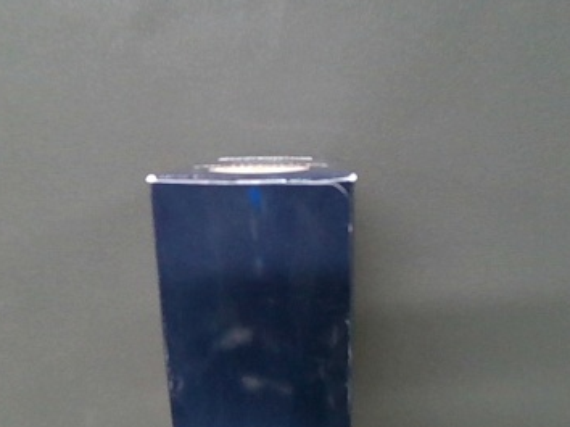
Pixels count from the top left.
- What's the distance to the cookie box at pixel (258, 389) from the camera position? Use a full sentence.
- Measured from the camera, the cookie box at pixel (258, 389) is 10.4 cm away.
- Tell me the distance between the point at (10, 277) and the cookie box at pixel (258, 389). Use a full sentence.
- The point at (10, 277) and the cookie box at pixel (258, 389) sit about 16.9 cm from each other.
- Identify whichever of the point at (90, 308) and the point at (277, 321) lies farther from the camera. Use a full sentence.
- Seen from the camera, of the point at (90, 308) and the point at (277, 321) the further one is the point at (90, 308).
- Quick check: how far is the point at (277, 321) from the point at (63, 182)? Use a full sentence.
- The distance of the point at (277, 321) from the point at (63, 182) is about 15.6 cm.
- the depth at the point at (10, 277)? Use a full sentence.
- Looking through the camera, the point at (10, 277) is about 23.8 cm away.
- What's the depth to the point at (248, 124)? Use a full sentence.
- The point at (248, 124) is at a depth of 22.9 cm.
